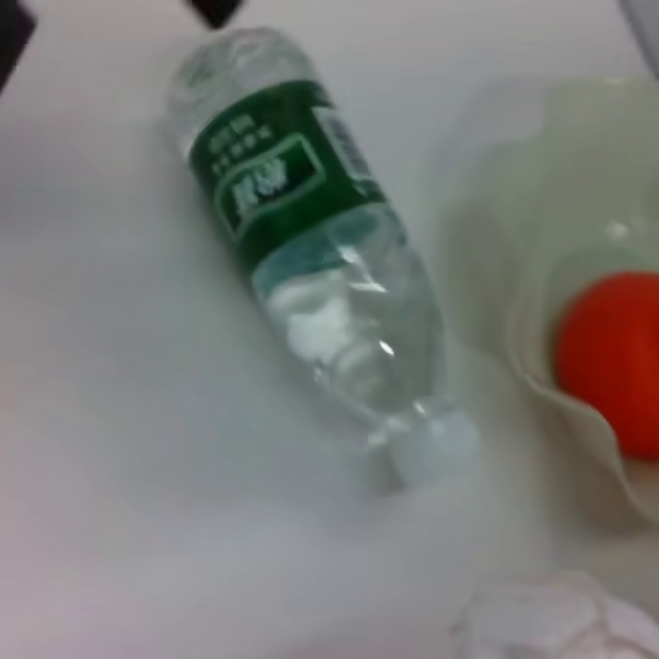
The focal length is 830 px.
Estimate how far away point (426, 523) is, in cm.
32.3
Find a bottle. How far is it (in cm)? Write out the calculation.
Location: (310, 225)
Edges: (207, 44), (444, 466)
Size in pixels = √((444 - 207)² + (466 - 44)²) = 484 px
Real size ≈ 17.2 cm
Depth = focal length × real size / size in pixels = 830 × 17.2 / 484 = 29.5 cm
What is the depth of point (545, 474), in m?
0.354
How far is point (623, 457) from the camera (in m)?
0.362
